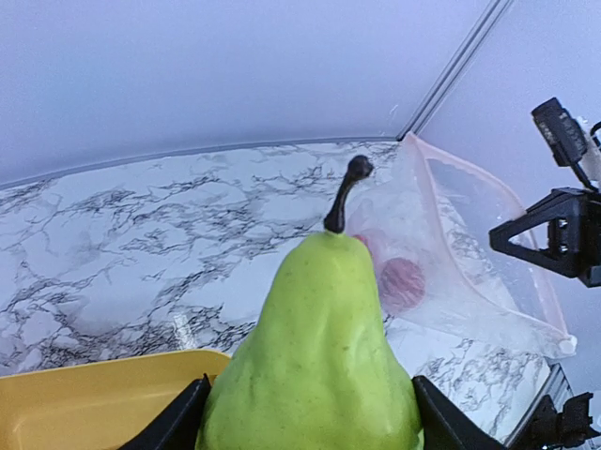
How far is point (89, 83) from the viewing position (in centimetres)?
34.3

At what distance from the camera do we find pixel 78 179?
1.354 ft

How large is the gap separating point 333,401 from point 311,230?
45.6 cm

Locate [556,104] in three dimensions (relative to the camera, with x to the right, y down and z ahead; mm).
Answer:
(193, -98, 179)

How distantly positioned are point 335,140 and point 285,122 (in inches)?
5.78

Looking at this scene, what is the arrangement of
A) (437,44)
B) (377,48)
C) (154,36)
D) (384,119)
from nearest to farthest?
(154,36) → (377,48) → (437,44) → (384,119)

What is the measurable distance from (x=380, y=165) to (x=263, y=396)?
685mm

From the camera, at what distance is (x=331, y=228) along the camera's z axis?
8.1 centimetres

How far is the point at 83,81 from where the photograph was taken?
0.33 m

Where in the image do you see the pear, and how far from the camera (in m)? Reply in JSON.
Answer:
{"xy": [315, 367], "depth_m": 0.068}

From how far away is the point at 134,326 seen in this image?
33.6 centimetres

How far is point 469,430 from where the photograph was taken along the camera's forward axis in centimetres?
5.7

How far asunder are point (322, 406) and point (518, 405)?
25.18 inches

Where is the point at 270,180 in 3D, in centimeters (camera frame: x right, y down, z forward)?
(-6.3, -9.0, 55.3)

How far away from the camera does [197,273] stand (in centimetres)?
40.8

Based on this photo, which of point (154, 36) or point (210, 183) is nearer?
point (154, 36)

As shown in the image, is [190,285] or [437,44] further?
[437,44]

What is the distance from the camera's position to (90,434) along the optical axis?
0.24m
